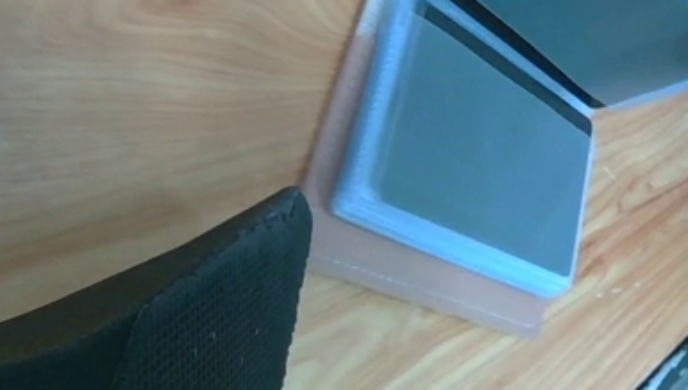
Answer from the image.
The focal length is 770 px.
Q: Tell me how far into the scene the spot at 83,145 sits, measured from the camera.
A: 0.160 m
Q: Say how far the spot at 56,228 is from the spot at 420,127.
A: 0.085 m
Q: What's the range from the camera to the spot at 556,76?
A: 0.233 m
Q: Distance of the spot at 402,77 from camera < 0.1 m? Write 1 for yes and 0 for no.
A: 0
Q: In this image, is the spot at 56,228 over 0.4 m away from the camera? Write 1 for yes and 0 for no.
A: 0
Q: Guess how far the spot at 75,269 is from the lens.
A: 0.161 m
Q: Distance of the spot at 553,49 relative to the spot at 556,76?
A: 0.013 m
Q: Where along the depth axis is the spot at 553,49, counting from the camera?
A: 0.223 m
